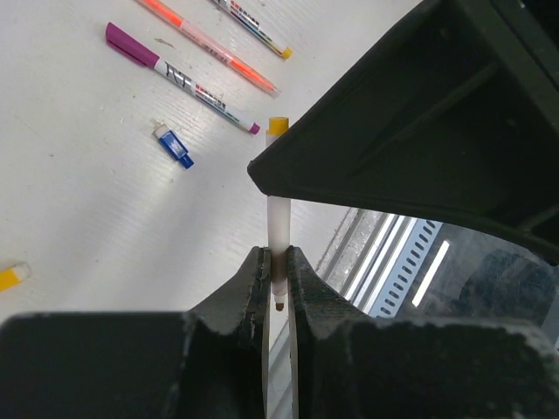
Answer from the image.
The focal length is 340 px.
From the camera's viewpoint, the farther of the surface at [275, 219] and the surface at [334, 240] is the surface at [334, 240].
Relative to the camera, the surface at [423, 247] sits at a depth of 0.411 meters.
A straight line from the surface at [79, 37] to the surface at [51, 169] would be 0.102 meters long.
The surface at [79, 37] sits 0.257 meters from the camera.
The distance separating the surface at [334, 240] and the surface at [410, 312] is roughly 0.146 meters.
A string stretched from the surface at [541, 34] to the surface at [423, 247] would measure 0.364 meters.
